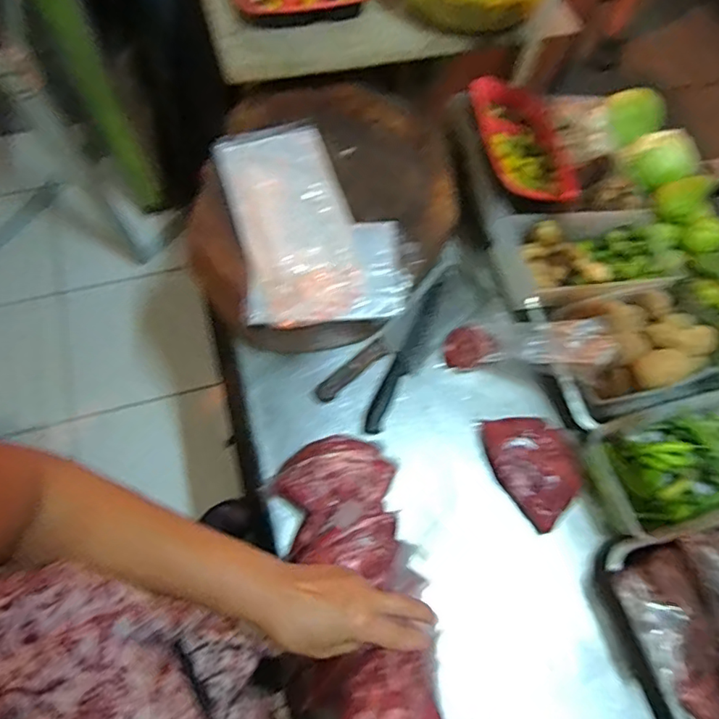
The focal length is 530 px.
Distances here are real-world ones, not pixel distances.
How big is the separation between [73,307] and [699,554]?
152.6cm

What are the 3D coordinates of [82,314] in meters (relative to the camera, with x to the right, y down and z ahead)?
(-0.767, -0.123, 1.479)

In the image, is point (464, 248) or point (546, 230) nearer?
point (546, 230)

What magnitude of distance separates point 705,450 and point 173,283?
130.6 centimetres

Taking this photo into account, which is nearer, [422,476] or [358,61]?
[422,476]

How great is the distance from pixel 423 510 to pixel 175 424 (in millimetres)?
851

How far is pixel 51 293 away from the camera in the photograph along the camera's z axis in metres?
1.498

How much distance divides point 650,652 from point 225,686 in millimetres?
477

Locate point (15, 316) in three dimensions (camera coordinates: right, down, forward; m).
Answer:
(-0.941, -0.118, 1.461)

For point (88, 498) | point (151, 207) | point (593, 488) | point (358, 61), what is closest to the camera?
point (88, 498)

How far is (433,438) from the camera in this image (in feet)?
2.571

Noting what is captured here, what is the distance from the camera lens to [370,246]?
2.483 feet

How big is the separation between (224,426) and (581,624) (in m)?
0.956

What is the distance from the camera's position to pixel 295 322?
71.5 cm

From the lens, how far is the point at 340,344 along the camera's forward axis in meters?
0.813

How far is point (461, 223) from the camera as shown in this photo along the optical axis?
2.813 ft

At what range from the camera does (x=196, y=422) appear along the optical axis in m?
1.388

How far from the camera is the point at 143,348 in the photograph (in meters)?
1.446

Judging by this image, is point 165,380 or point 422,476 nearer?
point 422,476

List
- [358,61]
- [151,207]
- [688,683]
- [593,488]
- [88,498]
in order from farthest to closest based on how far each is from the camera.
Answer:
[151,207] → [358,61] → [593,488] → [688,683] → [88,498]

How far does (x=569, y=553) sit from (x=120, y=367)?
1.183 m

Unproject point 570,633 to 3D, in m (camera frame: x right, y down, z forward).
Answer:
(0.272, 0.355, 0.691)

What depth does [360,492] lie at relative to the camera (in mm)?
679
